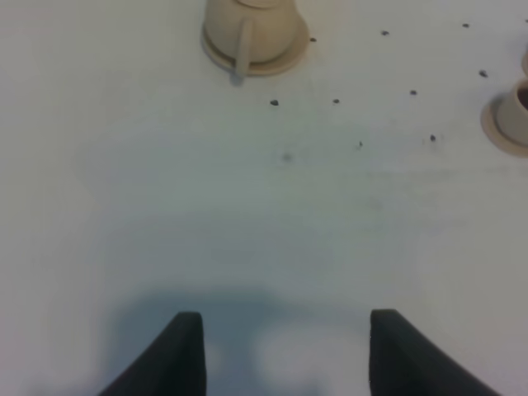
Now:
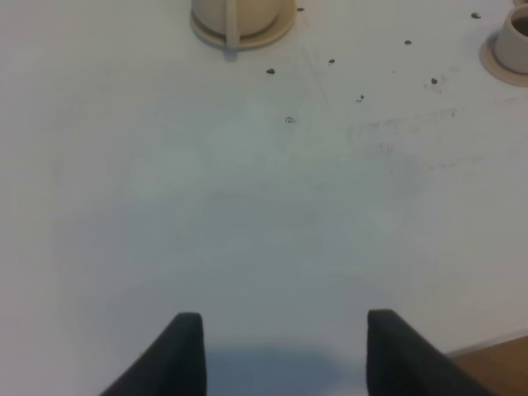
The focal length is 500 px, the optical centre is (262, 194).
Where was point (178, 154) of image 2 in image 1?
[173, 179]
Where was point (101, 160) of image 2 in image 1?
[95, 175]
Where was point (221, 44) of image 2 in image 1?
[230, 67]
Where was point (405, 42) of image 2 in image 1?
[410, 92]
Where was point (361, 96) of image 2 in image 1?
[360, 143]
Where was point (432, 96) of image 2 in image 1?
[429, 153]
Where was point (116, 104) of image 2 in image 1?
[117, 115]
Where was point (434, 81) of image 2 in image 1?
[432, 137]
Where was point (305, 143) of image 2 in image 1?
[300, 186]
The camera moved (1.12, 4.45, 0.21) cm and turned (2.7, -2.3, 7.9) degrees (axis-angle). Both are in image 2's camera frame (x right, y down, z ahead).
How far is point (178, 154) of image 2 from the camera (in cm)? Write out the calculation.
Match in image 1: (173, 179)
Lens distortion: small
With the camera's turn undone = (173, 179) rotated by (-2.7, 2.3, -7.9) degrees = (194, 213)
Parallax in y = 213 - 154 = 59 px
Pixels from centre = 213 - 194 = 19 px
Depth = (focal length * move down - pixels from centre * move ahead) / parallax = (500 * 4.45 - 19 * 0.21) / 59 = (2225 - 3.99) / 59 = 2221.01 / 59 = 37.6 cm
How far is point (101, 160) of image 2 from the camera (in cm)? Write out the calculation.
Match in image 1: (95, 175)
Lens distortion: small
With the camera's turn undone = (95, 175) rotated by (-2.7, 2.3, -7.9) degrees = (118, 220)
Parallax in y = 220 - 160 = 60 px
Pixels from centre = 220 - 194 = 26 px
Depth = (focal length * move down - pixels from centre * move ahead) / parallax = (500 * 4.45 - 26 * 0.21) / 60 = (2225 - 5.46) / 60 = 2219.54 / 60 = 37.0 cm
